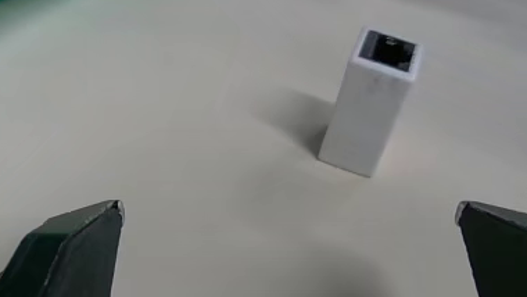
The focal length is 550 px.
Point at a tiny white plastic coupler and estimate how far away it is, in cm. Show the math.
Position in the image: (372, 103)
Opposite edges: (342, 168), (395, 37)
Size in pixels = sqrt((395 - 342)^2 + (168 - 37)^2) = 141 px
Real size ≈ 3.7 cm
Depth = focal length * real size / size in pixels = 550 * 3.7 / 141 = 14.4 cm
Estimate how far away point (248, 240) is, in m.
0.129
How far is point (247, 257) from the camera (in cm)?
12.6
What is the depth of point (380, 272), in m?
0.126
